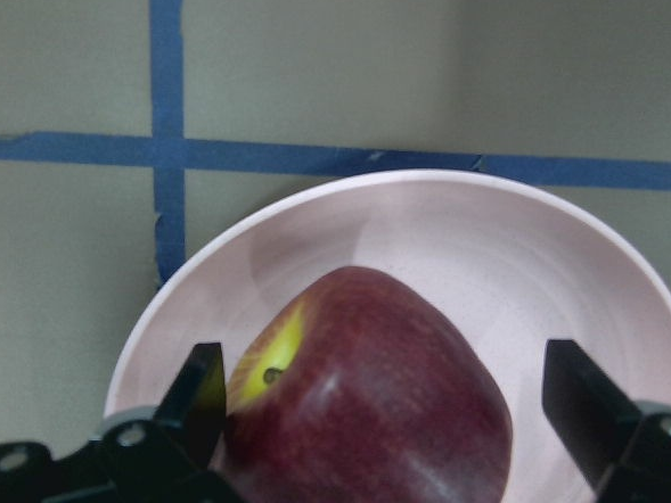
**Suppose the right side of the image were blacked out. Would the part of the wide pale pink plate located at (523, 270) be hidden?**
yes

**If each half of the frame held a separate inventory, which half's inventory, right or left, would contain the wide pale pink plate located at (523, 270)?**
right

